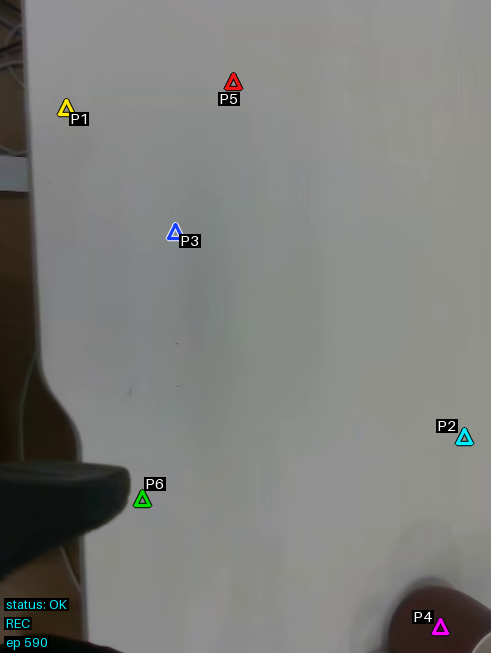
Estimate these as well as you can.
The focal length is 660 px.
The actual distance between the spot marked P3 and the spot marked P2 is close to 13.1 in.
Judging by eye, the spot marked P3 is 19.4 in from the camera.
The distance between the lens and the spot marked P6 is 19.3 in.
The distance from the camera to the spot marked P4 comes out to 21.4 in.
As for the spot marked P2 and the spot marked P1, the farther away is the spot marked P2.
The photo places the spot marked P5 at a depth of 20.1 in.
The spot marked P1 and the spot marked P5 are 5.1 in apart.
